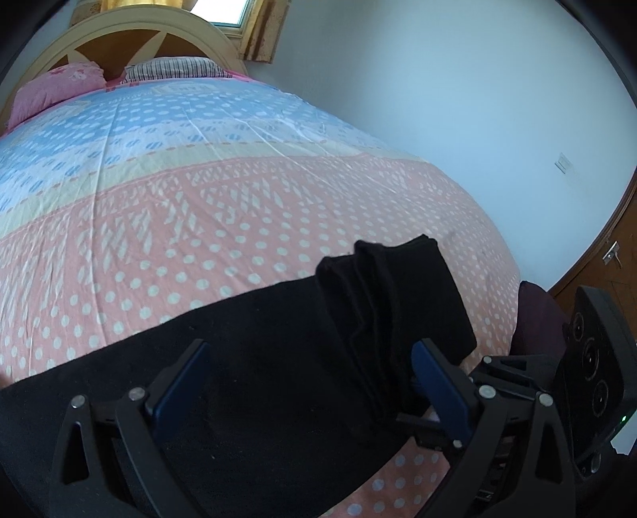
Q1. Tell me how far into the scene the bedspread at (198, 207) sits, measured from the camera. Measure in inches.
A1. roughly 9.2 inches

Q2. Give the 3D distance separating the surface at (159, 197) and the surface at (150, 218). Measure in inches.
A2. roughly 1.5 inches

Q3. For this image, determine the depth of the pants at (247, 358). Measure in inches.
A3. roughly 5.6 inches

Q4. which of the surface at (223, 460) and the surface at (274, 278) does the camera see from farther away
A4. the surface at (274, 278)

